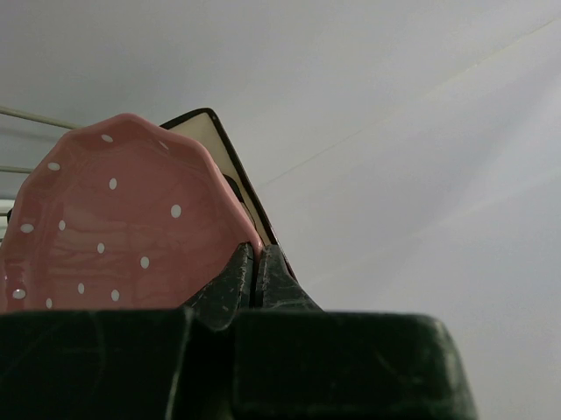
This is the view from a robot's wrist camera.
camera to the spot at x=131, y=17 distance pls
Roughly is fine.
about 0.23 metres
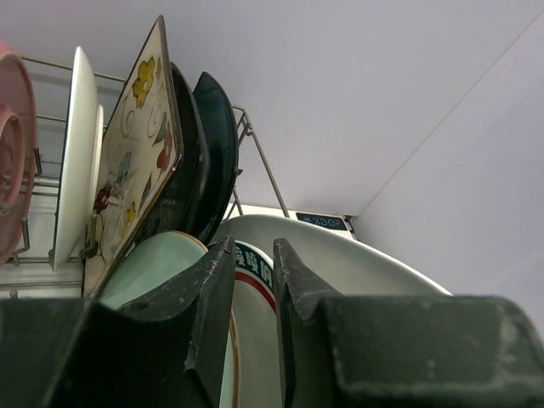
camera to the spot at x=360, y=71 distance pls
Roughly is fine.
about 0.44 metres
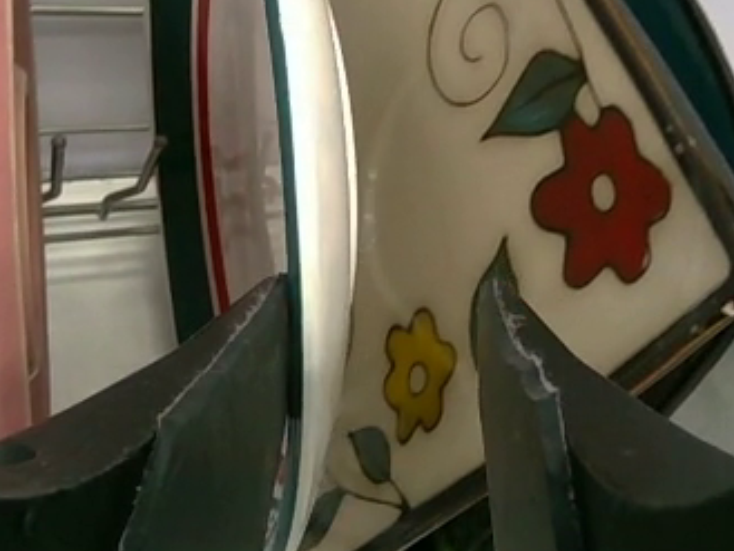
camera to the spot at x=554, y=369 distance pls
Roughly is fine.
about 0.10 metres
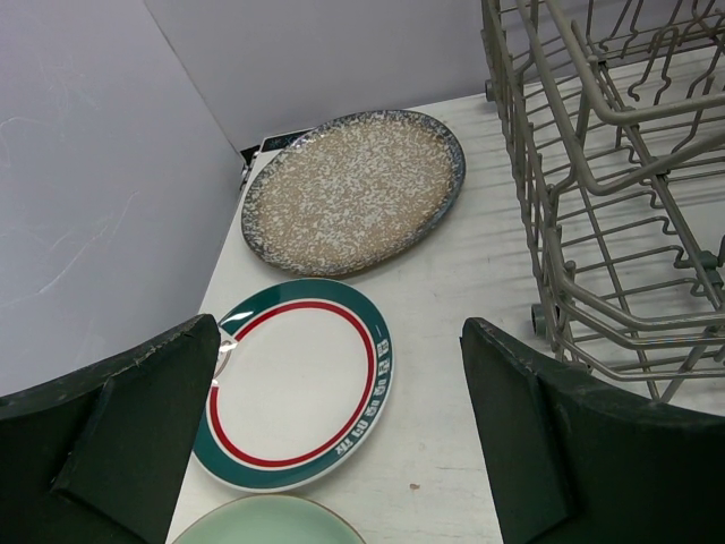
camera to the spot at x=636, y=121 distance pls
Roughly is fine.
about 0.16 metres
